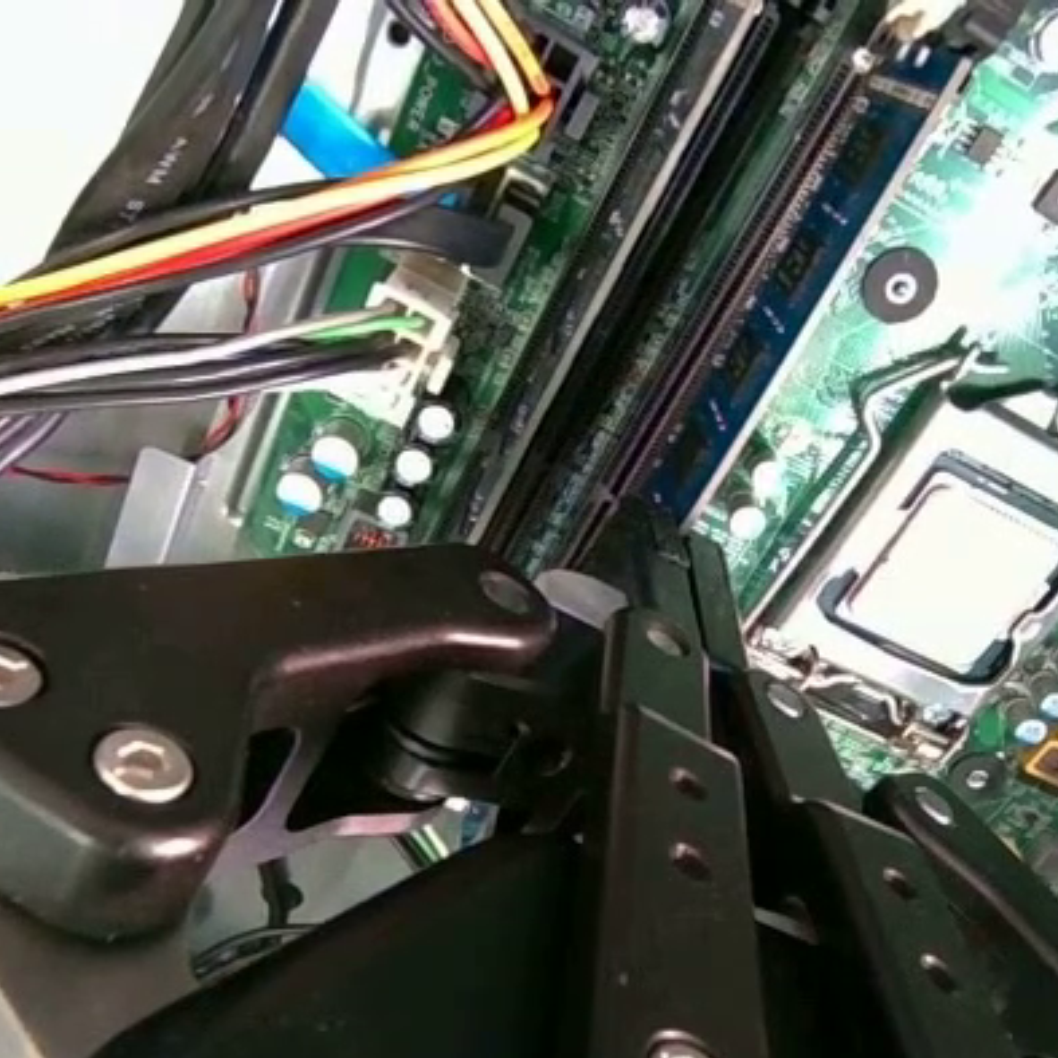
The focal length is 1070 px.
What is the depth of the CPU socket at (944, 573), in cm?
19.0
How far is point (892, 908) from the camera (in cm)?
9.1
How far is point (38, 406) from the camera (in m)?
0.125
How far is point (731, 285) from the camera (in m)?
0.166
